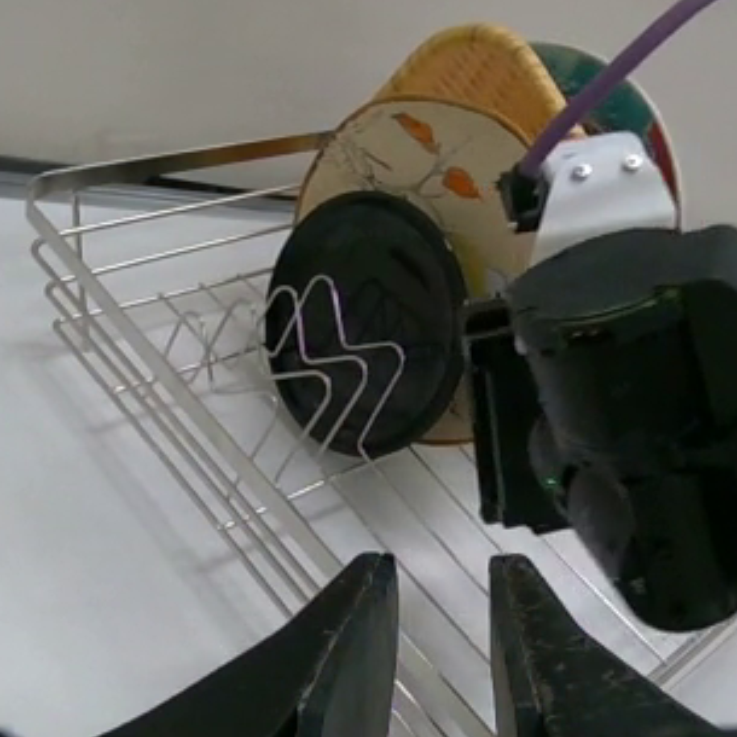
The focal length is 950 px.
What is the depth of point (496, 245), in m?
0.511
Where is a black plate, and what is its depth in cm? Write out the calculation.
Position in the image: (402, 293)
Opposite edges: (360, 453), (368, 192)
Apparent size = sqrt((368 - 360)^2 + (453 - 192)^2) = 261 px
Physical size ≈ 14.7 cm
Depth = focal length * physical size / apparent size = 950 * 14.7 / 261 = 53.5 cm
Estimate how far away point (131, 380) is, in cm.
56.2
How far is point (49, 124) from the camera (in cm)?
65.8
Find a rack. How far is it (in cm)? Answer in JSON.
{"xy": [155, 293], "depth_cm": 62.1}
